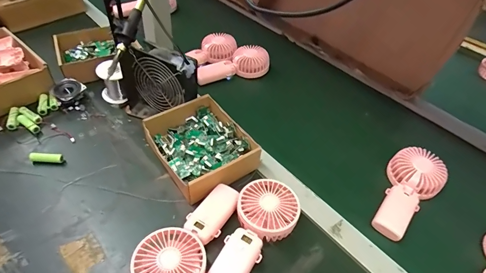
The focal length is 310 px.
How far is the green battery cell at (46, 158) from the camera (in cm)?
52.3
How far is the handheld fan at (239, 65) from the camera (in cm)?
73.2
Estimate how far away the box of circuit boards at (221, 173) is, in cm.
53.9
